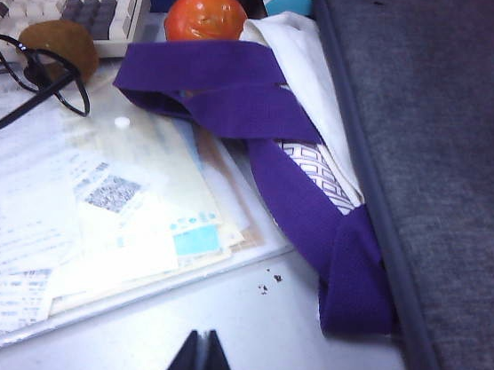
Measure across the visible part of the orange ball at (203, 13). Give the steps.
Real span ≈ 7.4 cm
Edges: (167, 14), (246, 12)
Apparent span = sqrt((246 - 167)^2 + (14 - 12)^2) = 79 px
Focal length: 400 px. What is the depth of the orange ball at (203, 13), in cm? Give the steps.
Distance = focal length * real span / apparent span = 400 * 7.4 / 79 = 37.5 cm
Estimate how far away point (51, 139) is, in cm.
32.2
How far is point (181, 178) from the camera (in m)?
0.286
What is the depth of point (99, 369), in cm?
19.7
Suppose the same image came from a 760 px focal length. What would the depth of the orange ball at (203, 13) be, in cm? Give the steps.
Distance = focal length * real span / apparent span = 760 * 7.4 / 79 = 71.2 cm
